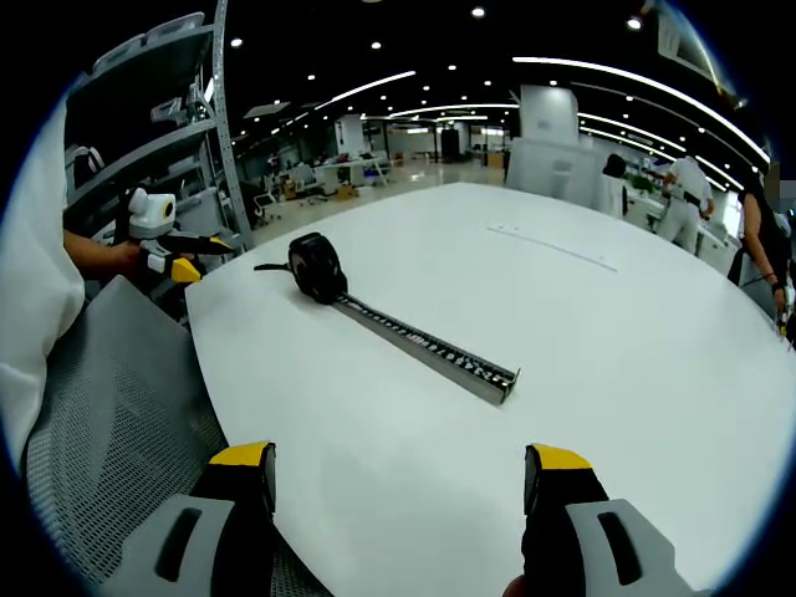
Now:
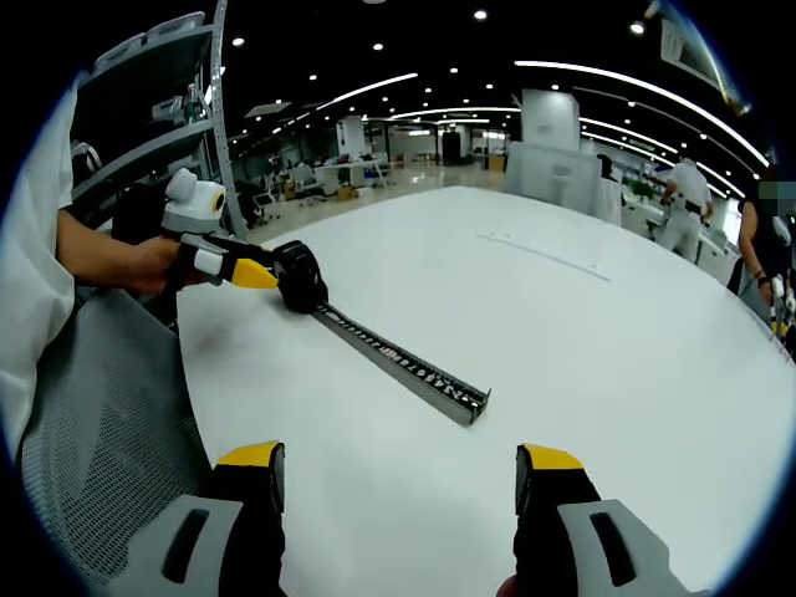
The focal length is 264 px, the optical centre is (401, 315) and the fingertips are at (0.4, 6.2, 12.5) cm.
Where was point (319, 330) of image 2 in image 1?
[340, 319]
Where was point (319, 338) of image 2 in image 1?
[341, 327]
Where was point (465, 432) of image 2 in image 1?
[496, 411]
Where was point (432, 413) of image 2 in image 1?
[461, 394]
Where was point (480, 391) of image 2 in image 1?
[510, 371]
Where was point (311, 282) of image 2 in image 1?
[331, 274]
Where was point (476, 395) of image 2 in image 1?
[506, 375]
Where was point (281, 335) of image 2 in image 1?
[302, 325]
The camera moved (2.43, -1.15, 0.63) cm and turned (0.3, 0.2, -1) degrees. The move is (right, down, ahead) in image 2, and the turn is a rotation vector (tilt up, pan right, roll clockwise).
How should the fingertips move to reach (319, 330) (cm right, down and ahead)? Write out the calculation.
Same point in image 1: (340, 319)
Lens distortion: too large to triangulate
Depth by eye ≈ 29.4 cm
Right of the camera ≈ -9.5 cm
Down from the camera ≈ 1.7 cm
From the fingertips = (right, down, depth) - fingertips = (-9.5, 1.7, 29.4) - (0.4, 6.2, 12.5) = (-9.9, -4.5, 16.9) cm
Between the fingers? no
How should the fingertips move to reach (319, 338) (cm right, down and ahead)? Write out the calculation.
Same point in image 1: (341, 327)
Lens distortion: too large to triangulate
Depth by eye ≈ 28.1 cm
Right of the camera ≈ -9.1 cm
Down from the camera ≈ 2.6 cm
From the fingertips = (right, down, depth) - fingertips = (-9.1, 2.6, 28.1) - (0.4, 6.2, 12.5) = (-9.5, -3.6, 15.6) cm
Between the fingers? no
